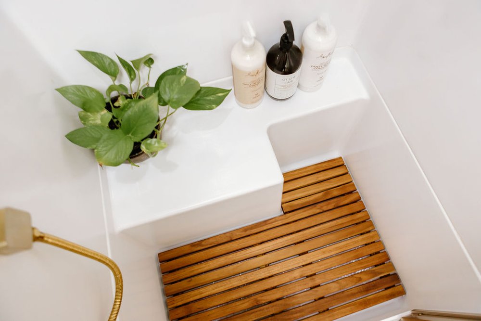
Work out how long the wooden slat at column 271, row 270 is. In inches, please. 23.5 in, roughly.
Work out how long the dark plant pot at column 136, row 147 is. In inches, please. 5.7 in, roughly.
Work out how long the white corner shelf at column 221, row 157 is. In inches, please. 24.9 in, roughly.
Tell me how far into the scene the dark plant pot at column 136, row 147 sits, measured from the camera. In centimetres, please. Depth: 76.8 cm.
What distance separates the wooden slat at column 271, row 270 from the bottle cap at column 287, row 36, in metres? About 0.618 m.
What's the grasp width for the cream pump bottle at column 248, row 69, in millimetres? roughly 64 mm
